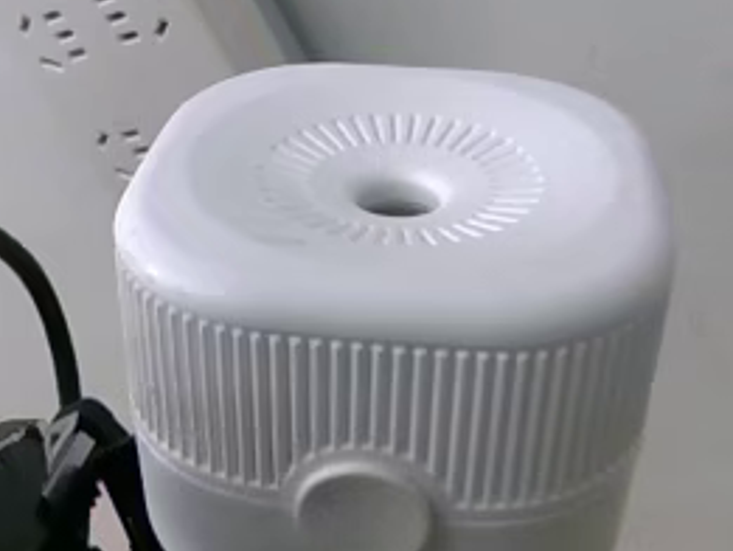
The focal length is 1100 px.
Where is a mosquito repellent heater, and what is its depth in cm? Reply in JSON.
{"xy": [397, 274], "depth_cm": 9.1}
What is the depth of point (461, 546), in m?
0.099
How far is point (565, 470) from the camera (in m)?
0.096
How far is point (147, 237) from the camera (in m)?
0.096
